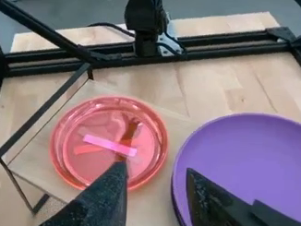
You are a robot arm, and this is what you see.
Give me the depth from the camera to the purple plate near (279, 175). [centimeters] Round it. 33
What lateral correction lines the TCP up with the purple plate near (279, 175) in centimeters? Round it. right 16
